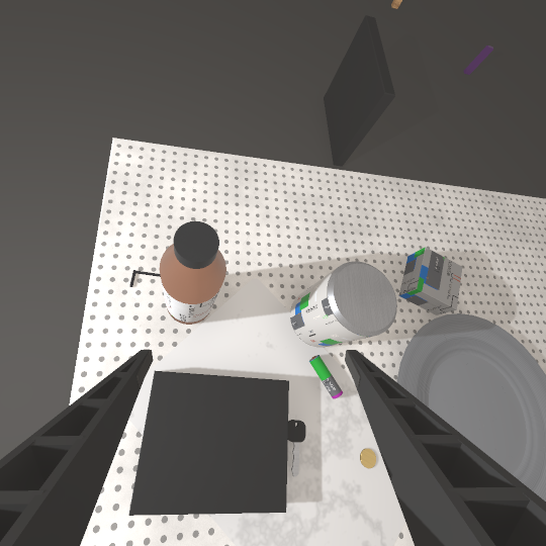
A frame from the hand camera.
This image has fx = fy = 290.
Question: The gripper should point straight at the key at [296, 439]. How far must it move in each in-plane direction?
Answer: Right by 2.0 inches, then down by 8.3 inches.

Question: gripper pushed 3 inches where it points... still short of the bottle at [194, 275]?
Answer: Yep.

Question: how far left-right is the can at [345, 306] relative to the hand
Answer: Right by 3.4 inches.

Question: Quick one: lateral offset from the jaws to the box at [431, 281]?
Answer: Right by 9.6 inches.

